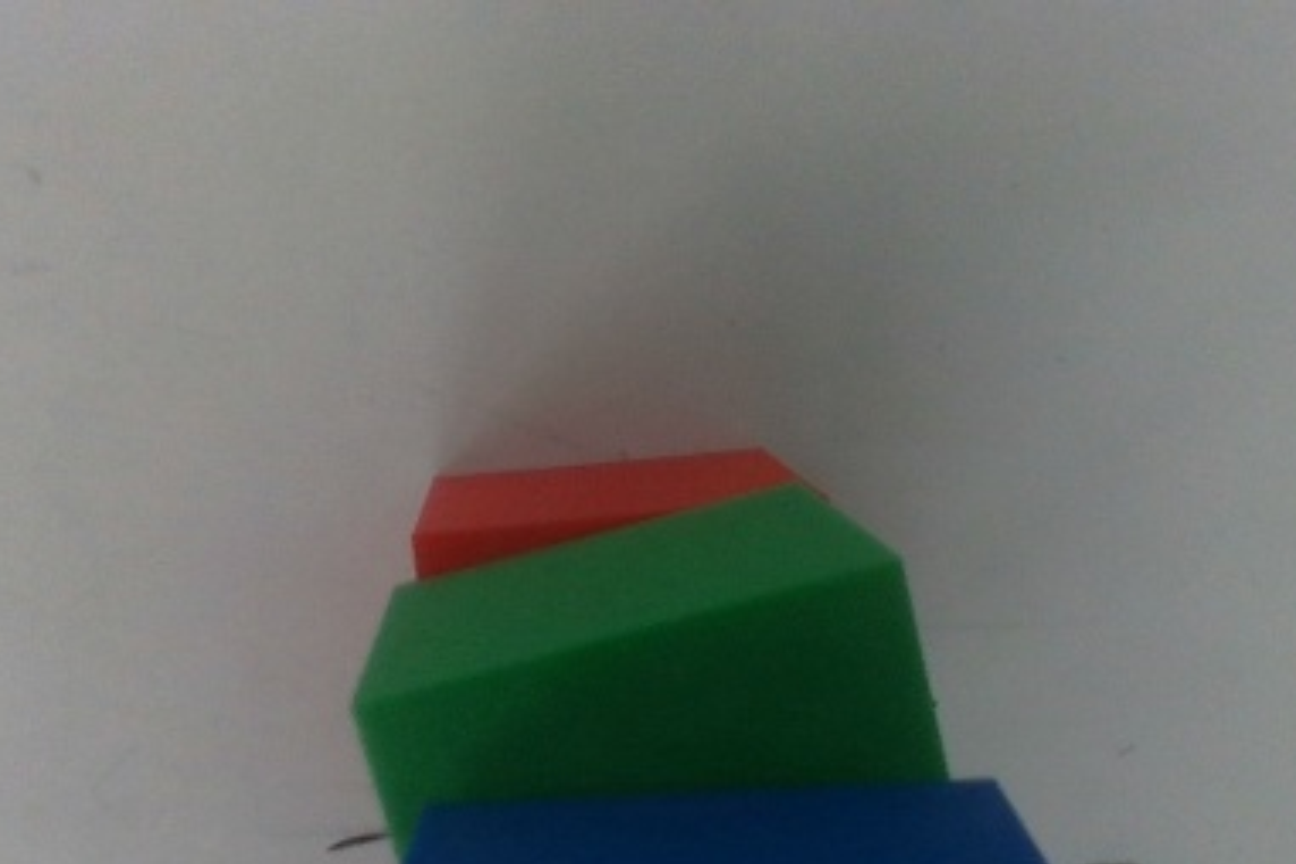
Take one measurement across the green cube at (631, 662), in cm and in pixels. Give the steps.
Real size ≈ 4.8 cm
Opposite edges: (356, 698), (912, 627)
Size in pixels = √((912 − 356)² + (698 − 627)²) = 561 px
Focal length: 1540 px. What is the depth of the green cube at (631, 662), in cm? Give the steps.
Distance = focal length × real size / size in pixels = 1540 × 4.8 / 561 = 13.2 cm
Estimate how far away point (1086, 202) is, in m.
0.222
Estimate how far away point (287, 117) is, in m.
0.208
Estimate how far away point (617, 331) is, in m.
0.219
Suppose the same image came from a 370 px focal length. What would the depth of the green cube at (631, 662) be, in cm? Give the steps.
Distance = focal length × real size / size in pixels = 370 × 4.8 / 561 = 3.2 cm
